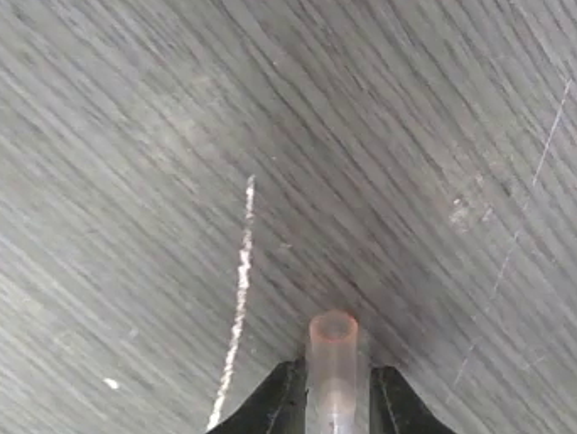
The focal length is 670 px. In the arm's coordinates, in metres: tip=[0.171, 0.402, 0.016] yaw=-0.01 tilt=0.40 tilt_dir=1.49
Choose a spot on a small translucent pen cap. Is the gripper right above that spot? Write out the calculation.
Small translucent pen cap: pixel (333, 330)
Where the gripper would land: (335, 375)
Error right in the image ≈ 0.000 m
Error up in the image ≈ 0.011 m
Image right, in the arm's axes = (cos(yaw), sin(yaw)) = (cos(-0.01), sin(-0.01)) = (1.000, -0.010)
Image up, in the arm's axes = (-sin(yaw), cos(yaw)) = (0.010, 1.000)
Move = error right × image right + error up × image up = 0.000 × (1.000, -0.010) + 0.011 × (0.010, 1.000) = (0.000, 0.011) m
Goal = tip + move = (0.171, 0.402) + (0.000, 0.011) = (0.171, 0.413) m
Length of the move = √(0.000² + 0.011²) = 0.011 m
Lined up (within 0.02 m)? 0.011 < 0.02, so yes
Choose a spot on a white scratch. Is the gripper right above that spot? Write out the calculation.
White scratch: pixel (250, 183)
Where the gripper would land: (335, 375)
Error right in the image ≈ -0.015 m
Error up in the image ≈ 0.045 m
Image right, in the arm's axes = (cos(yaw), sin(yaw)) = (cos(-0.01), sin(-0.01)) = (1.000, -0.010)
Image up, in the arm's axes = (-sin(yaw), cos(yaw)) = (0.010, 1.000)
Move = error right × image right + error up × image up = -0.015 × (1.000, -0.010) + 0.045 × (0.010, 1.000) = (-0.015, 0.045) m
Goal = tip + move = (0.171, 0.402) + (-0.015, 0.045) = (0.156, 0.447) m
Length of the move = √((-0.015)² + 0.045²) = 0.047 m
Lined up (within 0.02 m)? 0.047 ≥ 0.02, so no
